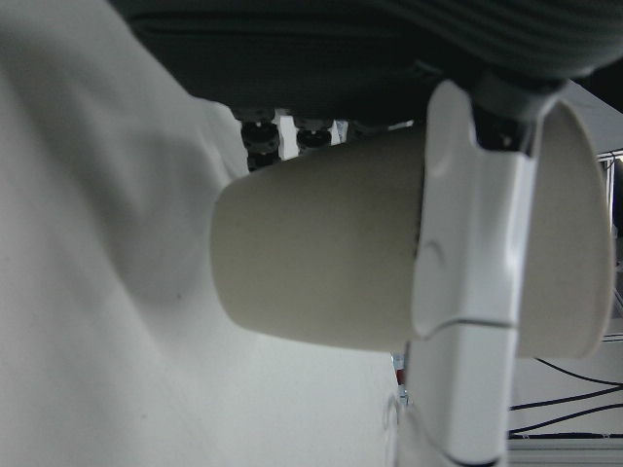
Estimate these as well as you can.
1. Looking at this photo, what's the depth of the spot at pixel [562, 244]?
around 3.7 inches
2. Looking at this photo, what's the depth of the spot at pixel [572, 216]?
around 3.7 inches
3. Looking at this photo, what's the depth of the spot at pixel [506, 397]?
around 2.9 inches
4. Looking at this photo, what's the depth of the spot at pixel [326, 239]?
around 4.4 inches
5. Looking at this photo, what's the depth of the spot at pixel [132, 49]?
around 6.8 inches
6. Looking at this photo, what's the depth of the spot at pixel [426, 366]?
around 3.1 inches
